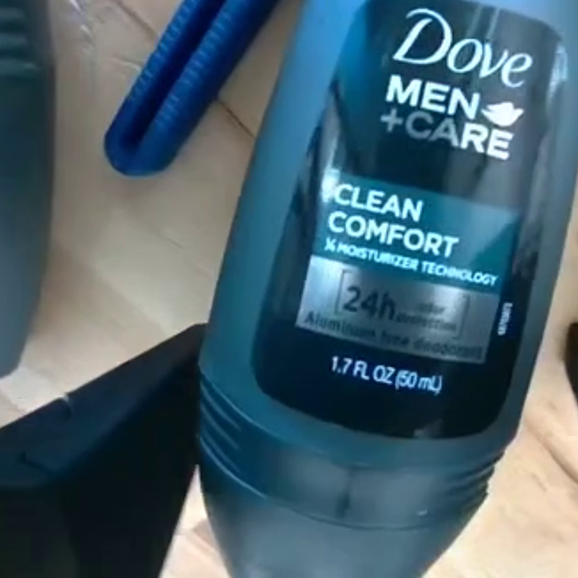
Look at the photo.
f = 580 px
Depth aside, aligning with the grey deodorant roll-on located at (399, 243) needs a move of 0.00 metres left and 0.03 metres up.
